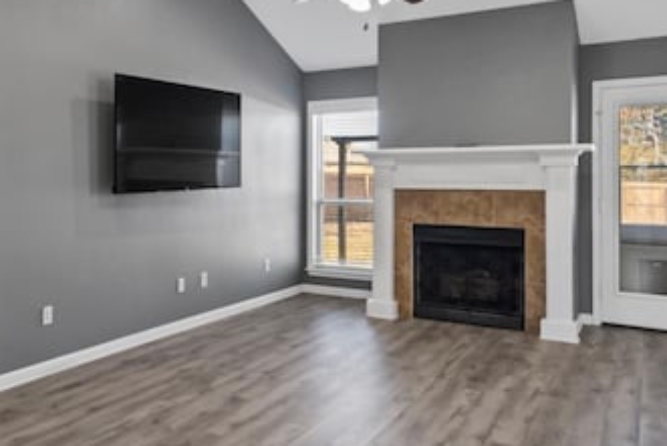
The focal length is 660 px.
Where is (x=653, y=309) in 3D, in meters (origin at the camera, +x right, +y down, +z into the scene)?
(2.70, 0.71, 6.00)

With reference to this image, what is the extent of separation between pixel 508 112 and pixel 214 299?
303cm

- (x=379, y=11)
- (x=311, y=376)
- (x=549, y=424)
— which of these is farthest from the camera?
(x=379, y=11)

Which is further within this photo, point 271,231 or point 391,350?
point 271,231

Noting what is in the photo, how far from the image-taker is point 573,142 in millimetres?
5564

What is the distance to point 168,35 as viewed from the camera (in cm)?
513

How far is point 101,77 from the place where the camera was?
452 cm

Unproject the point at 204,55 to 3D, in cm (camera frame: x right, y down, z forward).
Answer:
(-113, -146, 556)

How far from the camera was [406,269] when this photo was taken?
6227mm

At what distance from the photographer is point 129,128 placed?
4539 mm

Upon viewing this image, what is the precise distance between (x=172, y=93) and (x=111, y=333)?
6.00 feet

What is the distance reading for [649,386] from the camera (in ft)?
14.7

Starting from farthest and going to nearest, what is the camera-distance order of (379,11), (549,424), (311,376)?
(379,11) > (311,376) > (549,424)

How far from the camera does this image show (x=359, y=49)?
6.63 metres

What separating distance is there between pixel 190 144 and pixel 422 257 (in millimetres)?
2407

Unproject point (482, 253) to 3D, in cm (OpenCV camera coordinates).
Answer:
(128, 25, 597)

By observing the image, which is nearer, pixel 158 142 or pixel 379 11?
pixel 158 142

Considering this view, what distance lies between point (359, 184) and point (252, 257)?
156 cm

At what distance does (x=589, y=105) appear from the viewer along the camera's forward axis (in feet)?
20.0

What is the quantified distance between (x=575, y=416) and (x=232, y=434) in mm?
1885

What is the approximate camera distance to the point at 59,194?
13.9 feet

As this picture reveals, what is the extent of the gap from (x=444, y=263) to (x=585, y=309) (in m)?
1.30

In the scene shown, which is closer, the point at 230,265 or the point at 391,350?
the point at 391,350
